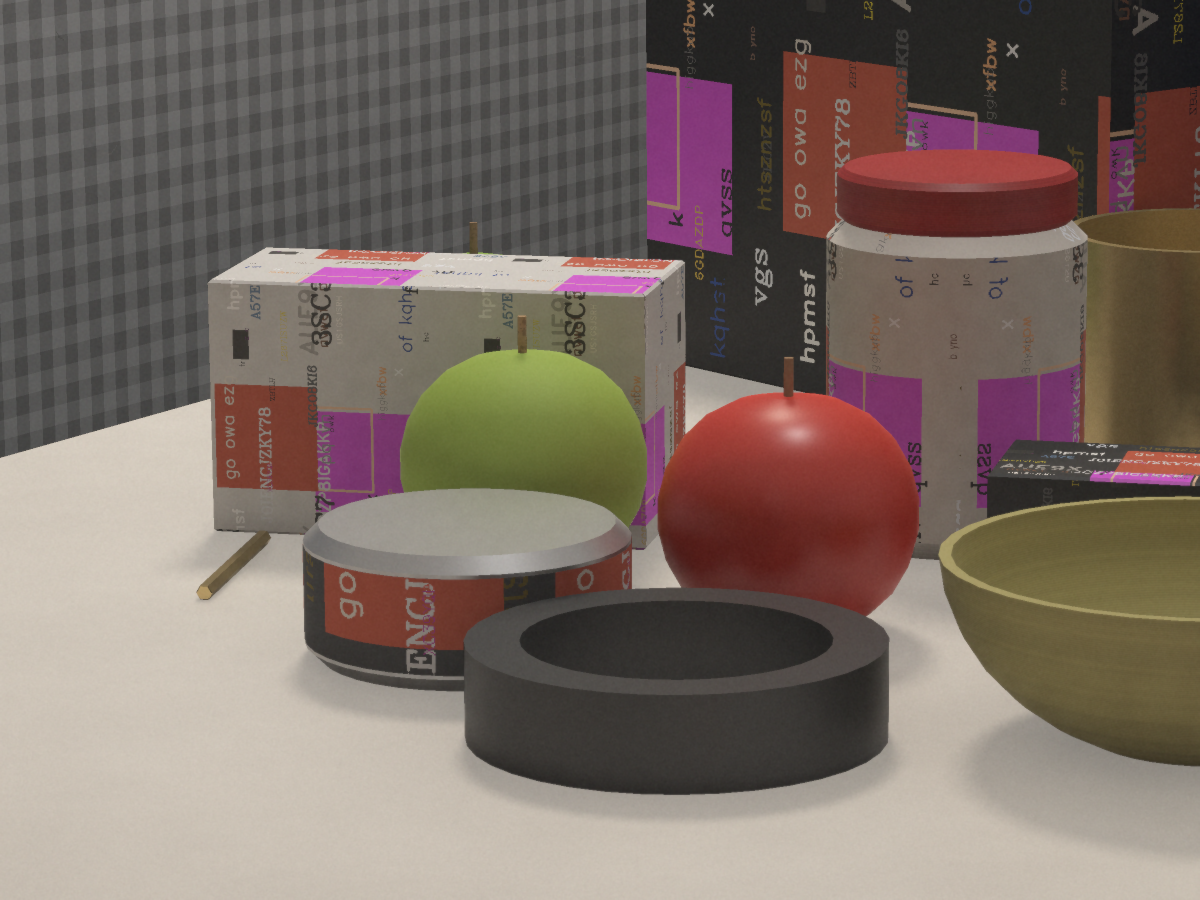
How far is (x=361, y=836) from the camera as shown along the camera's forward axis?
1.037 meters

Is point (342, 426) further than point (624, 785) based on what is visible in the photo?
Yes

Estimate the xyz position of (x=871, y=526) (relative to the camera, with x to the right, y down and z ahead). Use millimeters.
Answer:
(70, 20, 1181)

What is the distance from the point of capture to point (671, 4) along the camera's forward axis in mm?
1546

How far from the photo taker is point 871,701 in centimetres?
109.2

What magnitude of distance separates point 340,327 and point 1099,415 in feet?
0.741

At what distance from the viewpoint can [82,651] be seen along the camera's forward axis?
47.22 inches

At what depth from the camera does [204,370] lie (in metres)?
1.817

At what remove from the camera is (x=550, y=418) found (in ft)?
4.068

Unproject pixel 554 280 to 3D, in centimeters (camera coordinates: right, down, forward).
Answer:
(-1.3, -4.8, 131.1)

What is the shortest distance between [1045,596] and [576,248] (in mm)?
902

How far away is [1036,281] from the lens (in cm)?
127.3

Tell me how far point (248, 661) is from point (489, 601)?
0.076m

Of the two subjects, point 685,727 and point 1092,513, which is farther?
point 1092,513

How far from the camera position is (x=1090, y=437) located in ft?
4.451

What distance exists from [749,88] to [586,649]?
1.365 ft
